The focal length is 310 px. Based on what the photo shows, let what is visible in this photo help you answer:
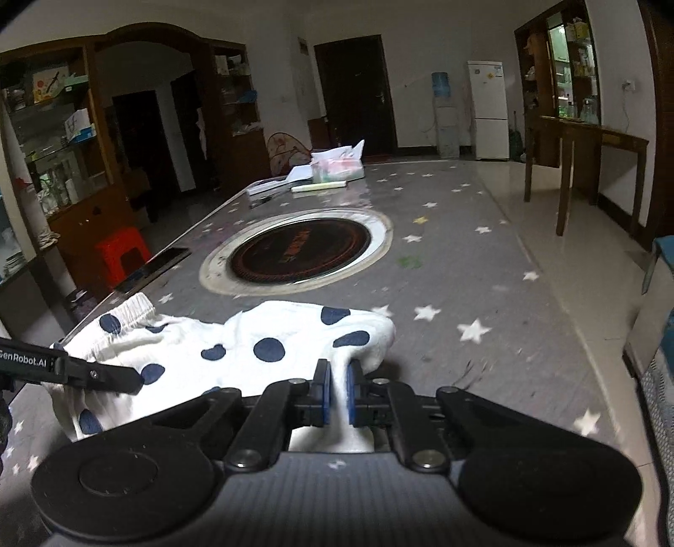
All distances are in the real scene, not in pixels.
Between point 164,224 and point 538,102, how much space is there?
17.083 ft

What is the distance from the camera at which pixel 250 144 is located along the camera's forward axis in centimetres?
367.0

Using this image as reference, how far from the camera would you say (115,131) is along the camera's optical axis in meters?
3.131

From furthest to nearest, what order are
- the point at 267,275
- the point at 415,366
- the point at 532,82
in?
the point at 532,82 → the point at 267,275 → the point at 415,366

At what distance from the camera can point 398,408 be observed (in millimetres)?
78

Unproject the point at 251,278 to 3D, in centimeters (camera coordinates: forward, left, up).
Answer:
(42.5, 11.9, 1.8)

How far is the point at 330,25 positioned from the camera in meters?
3.471

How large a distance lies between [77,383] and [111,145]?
2545mm

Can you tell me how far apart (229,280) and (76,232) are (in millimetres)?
1955

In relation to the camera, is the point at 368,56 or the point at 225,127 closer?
the point at 225,127

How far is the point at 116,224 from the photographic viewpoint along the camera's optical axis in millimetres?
1847

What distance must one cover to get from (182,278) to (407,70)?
4728 millimetres

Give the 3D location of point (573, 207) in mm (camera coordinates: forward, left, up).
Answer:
(2123, -2116, 750)

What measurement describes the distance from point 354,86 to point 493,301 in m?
4.845

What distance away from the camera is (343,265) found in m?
0.412

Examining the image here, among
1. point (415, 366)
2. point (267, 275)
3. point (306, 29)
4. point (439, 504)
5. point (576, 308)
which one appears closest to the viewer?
point (439, 504)

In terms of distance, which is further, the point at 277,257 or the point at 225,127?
the point at 225,127

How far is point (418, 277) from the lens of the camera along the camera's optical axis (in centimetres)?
35.4

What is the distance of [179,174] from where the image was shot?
13.925 feet

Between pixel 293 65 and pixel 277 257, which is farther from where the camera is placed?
pixel 293 65

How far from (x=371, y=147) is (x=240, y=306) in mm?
4666

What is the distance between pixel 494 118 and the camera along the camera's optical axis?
3.336 metres

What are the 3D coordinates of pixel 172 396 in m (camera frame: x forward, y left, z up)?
(0.170, 0.104, -0.067)
